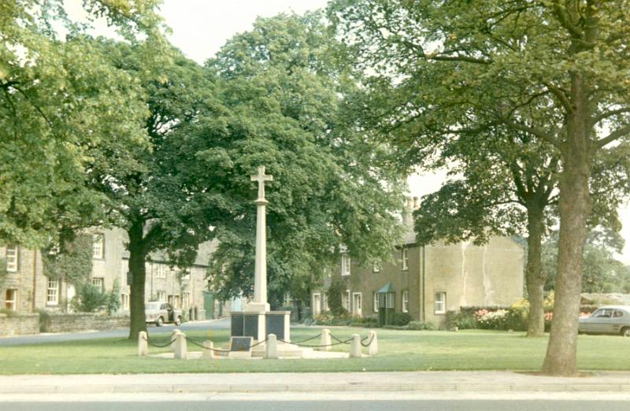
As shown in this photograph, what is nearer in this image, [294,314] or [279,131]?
[279,131]

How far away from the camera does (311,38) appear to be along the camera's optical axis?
4144cm

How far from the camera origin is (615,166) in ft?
120

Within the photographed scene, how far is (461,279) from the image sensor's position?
56875mm

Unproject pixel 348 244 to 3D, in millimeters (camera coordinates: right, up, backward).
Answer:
(1578, -1838, -38531)

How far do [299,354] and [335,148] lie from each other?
13.8 m

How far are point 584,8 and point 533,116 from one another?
5287 mm

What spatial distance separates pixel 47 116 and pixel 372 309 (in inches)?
1674

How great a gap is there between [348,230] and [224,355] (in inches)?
495

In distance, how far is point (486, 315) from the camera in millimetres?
51344

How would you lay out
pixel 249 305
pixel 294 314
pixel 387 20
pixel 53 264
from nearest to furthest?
pixel 387 20, pixel 249 305, pixel 53 264, pixel 294 314

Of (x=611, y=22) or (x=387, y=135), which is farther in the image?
(x=387, y=135)

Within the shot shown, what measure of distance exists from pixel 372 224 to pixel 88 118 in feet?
60.3

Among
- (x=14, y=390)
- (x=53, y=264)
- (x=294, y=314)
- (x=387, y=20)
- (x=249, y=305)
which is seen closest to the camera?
(x=14, y=390)

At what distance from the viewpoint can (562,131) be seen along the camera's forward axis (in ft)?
92.9

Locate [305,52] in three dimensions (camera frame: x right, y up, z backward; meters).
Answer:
(-0.44, 7.52, -40.16)

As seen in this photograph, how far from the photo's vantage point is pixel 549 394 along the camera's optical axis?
605 inches

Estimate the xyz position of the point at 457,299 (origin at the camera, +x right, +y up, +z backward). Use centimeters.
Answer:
(987, -650, -5644)

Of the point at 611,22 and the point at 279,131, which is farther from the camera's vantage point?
the point at 279,131

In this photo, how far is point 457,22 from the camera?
18.1 meters

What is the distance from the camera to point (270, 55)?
40.8 meters

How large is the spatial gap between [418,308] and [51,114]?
3710 centimetres

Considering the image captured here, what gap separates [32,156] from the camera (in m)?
23.0
